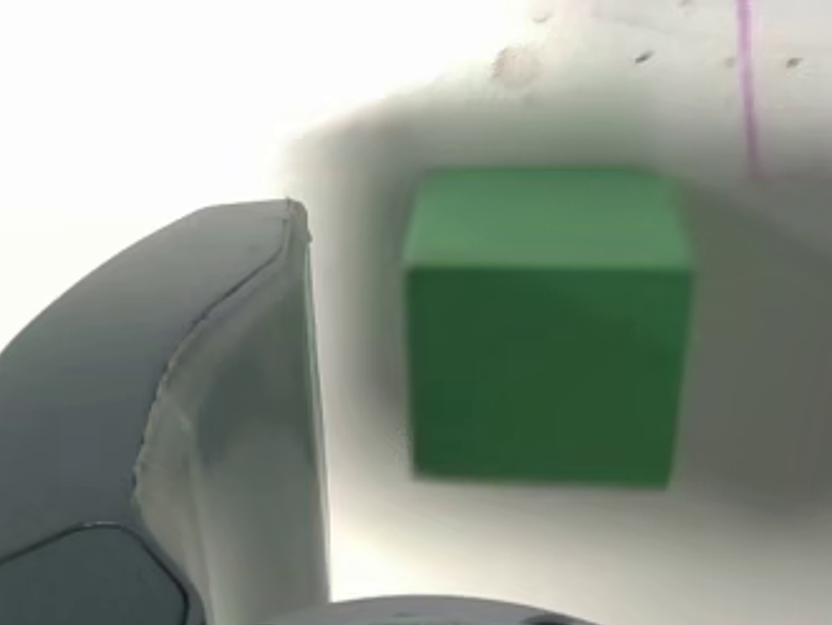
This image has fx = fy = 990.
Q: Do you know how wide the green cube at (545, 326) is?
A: 0.040m
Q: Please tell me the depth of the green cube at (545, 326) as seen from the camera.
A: 0.143m
